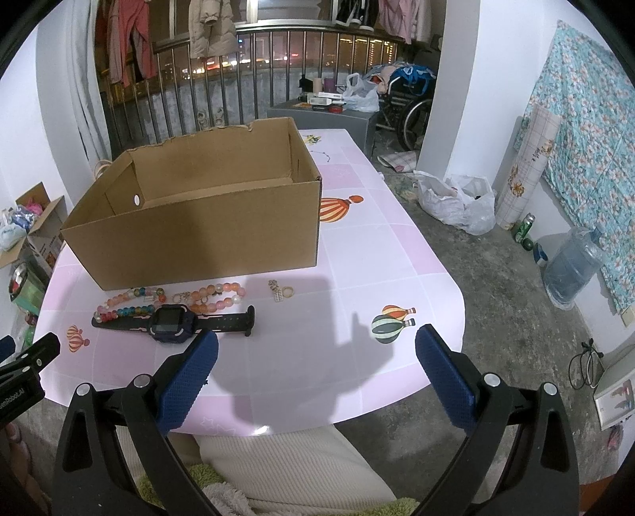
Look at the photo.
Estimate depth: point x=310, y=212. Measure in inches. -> 8.7 in.
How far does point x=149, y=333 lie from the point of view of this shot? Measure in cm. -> 20.4 cm.
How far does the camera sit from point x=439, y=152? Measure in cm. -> 114.4 cm.
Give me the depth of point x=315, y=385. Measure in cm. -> 19.7 cm.
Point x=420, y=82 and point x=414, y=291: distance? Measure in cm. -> 160.7 cm.
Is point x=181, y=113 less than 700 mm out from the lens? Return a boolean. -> False
